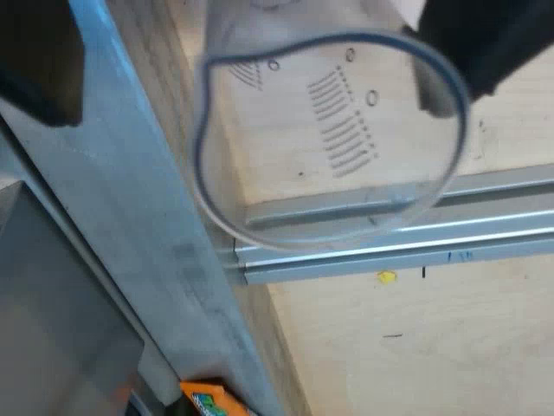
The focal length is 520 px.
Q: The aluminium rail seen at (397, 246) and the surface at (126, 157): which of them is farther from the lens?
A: aluminium rail seen at (397, 246)
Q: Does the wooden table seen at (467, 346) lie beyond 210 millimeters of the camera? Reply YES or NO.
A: YES
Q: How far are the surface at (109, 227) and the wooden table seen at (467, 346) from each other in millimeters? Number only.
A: 258
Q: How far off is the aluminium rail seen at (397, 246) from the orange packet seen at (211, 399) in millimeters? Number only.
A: 134
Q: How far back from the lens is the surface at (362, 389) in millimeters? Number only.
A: 400
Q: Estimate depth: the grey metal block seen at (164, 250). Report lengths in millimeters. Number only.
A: 219
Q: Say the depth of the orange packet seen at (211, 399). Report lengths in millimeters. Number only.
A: 289
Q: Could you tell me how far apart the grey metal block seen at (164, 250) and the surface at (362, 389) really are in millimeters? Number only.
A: 247
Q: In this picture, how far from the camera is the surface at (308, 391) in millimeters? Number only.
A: 404
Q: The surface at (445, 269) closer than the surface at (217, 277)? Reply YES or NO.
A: NO
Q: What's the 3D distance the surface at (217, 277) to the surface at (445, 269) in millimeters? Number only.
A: 140
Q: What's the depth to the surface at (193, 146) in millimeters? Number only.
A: 205
